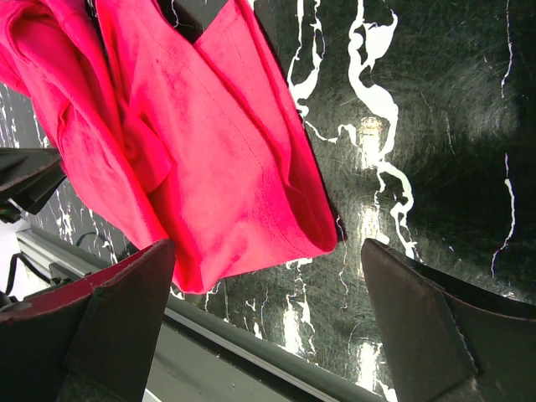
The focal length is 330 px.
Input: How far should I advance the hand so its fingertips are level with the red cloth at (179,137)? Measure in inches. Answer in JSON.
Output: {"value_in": 4.5}
